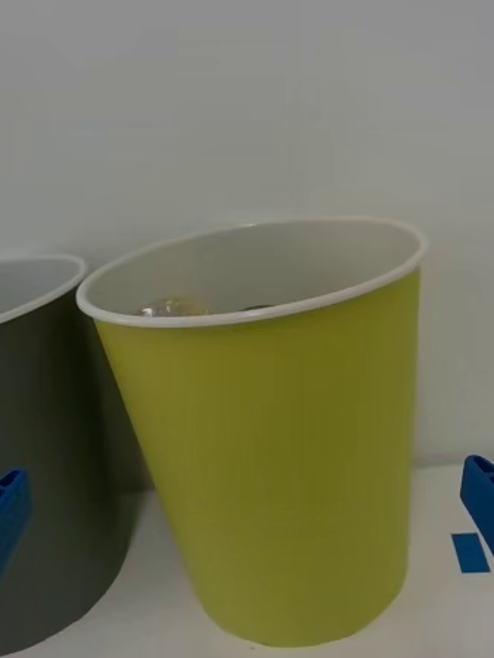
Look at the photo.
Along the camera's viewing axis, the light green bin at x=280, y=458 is 29.8 centimeters out.
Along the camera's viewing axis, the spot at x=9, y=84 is 41.6 centimeters out.
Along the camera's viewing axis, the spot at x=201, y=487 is 31.9 centimeters out.
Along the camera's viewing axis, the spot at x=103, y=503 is 43.0 centimeters out.
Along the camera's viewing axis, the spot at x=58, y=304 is 35.3 centimeters out.
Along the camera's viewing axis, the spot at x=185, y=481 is 32.5 centimeters out.
